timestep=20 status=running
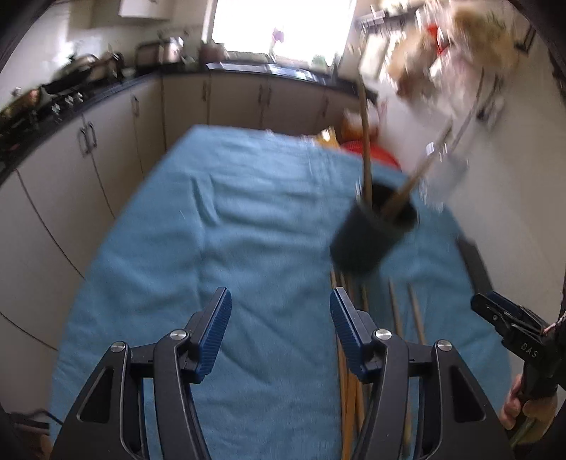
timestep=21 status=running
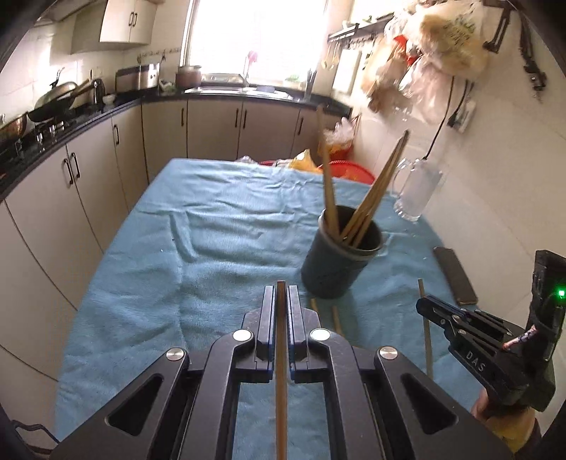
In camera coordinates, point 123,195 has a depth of 1.127 metres.
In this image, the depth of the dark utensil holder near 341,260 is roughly 0.230 metres.
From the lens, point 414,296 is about 0.310 metres away.
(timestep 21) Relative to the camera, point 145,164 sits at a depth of 1.371 metres.
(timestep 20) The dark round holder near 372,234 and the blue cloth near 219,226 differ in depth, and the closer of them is the dark round holder.
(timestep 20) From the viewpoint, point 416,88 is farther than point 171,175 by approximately 0.363 metres.
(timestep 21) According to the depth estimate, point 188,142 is 1.312 metres from the camera.
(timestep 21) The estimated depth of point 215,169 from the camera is 0.481 metres.
